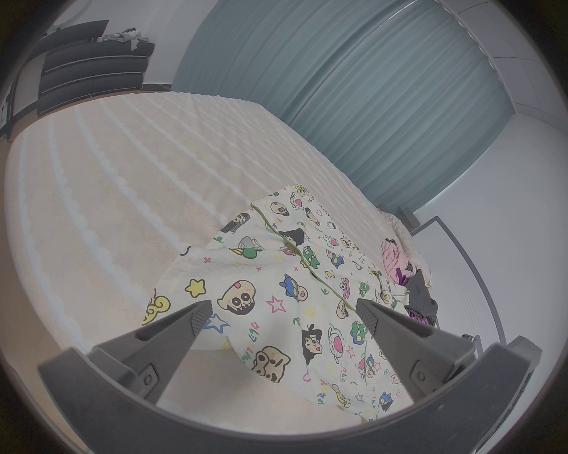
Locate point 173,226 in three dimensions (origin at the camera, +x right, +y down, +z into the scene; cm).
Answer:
(-14.2, -0.1, 17.1)

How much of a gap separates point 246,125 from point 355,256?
2.050 feet

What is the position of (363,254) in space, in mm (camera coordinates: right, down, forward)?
(249, 86, 445)

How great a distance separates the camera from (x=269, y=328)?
0.161 m

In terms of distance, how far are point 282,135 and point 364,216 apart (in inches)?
24.68

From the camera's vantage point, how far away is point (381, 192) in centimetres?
147.5

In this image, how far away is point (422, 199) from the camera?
137.9 centimetres

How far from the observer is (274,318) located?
6.81 inches

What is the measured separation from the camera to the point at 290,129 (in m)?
0.996

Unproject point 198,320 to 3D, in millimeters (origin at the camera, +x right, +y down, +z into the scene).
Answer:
(-52, 57, 77)

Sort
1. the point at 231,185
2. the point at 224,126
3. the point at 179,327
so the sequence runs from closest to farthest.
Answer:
1. the point at 179,327
2. the point at 231,185
3. the point at 224,126

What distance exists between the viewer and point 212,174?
26.9 centimetres

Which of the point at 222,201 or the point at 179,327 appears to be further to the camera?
the point at 222,201

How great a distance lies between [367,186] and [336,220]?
128.8cm

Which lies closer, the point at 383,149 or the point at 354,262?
the point at 354,262

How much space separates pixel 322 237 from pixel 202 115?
52.2 centimetres

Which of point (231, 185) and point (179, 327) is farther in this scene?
point (231, 185)

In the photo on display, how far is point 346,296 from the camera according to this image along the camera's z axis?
285 millimetres

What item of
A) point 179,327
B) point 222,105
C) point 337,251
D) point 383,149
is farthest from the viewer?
point 383,149

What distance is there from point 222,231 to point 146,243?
3.98 inches

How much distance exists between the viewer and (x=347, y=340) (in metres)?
0.222

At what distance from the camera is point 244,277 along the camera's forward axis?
184 millimetres

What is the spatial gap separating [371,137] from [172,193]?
161.7 centimetres
